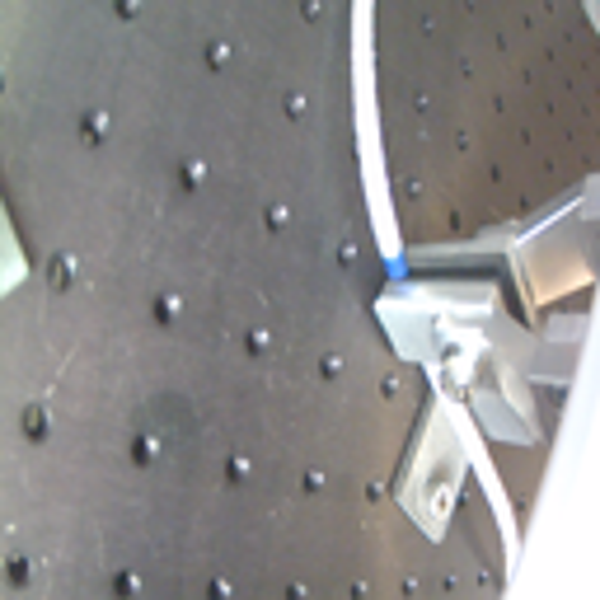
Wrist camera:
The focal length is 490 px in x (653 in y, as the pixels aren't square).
From the viewpoint of this shot, is the spot at (142, 578) under 0.2 m away? Answer in JSON. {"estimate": true}
Is it the spot at (283, 419) or the spot at (428, 114) that's farther from the camera? Answer in JSON. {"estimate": "spot at (428, 114)"}
Can you see whether the spot at (325, 452) or the spot at (138, 466) is farther from the camera? Answer in JSON. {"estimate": "spot at (325, 452)"}
In this image, is the spot at (110, 321) over 0.05 m away from the camera? Answer in JSON. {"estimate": true}
